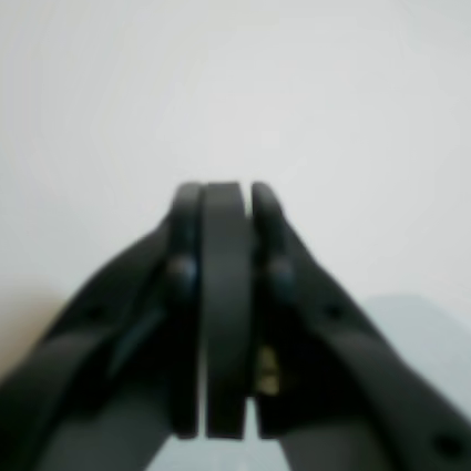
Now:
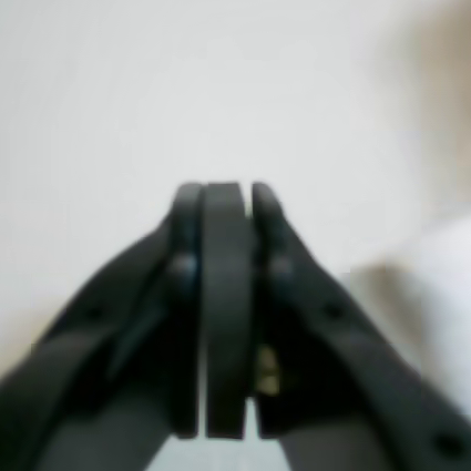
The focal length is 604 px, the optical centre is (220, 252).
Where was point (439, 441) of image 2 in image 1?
on the gripper
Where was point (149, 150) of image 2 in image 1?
[377, 81]
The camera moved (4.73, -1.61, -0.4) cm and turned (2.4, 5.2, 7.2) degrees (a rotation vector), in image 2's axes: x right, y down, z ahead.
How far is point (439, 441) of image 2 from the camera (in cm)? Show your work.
In image 1: it moves with the camera, so can't triangulate
Depth ≈ 6.6 cm
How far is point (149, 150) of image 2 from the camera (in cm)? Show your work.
In image 1: (377, 81)
Lens distortion: small
With the camera's turn undone = (377, 81) rotated by (-2.4, -5.2, -7.2) degrees = (298, 96)
Disparity in x = 298 - 149 = 149 px
Pixels from centre = 298 - 220 = 78 px
Depth = (focal length * move right - pixels from centre * move ahead) / disparity = (604 * 4.73 - 78 * (-0.4)) / 149 = (2856.92 - (-31.2)) / 149 = 2888.12 / 149 = 19.4 cm
